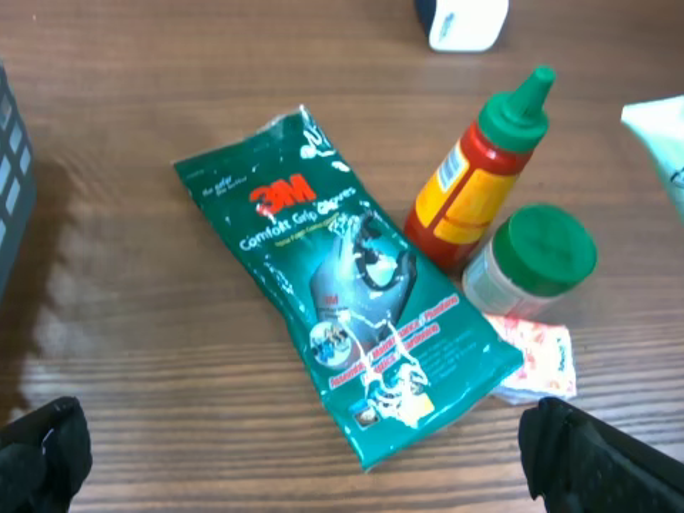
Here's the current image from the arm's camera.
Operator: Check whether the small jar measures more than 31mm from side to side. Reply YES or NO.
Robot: YES
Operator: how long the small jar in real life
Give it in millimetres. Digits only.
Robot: 92
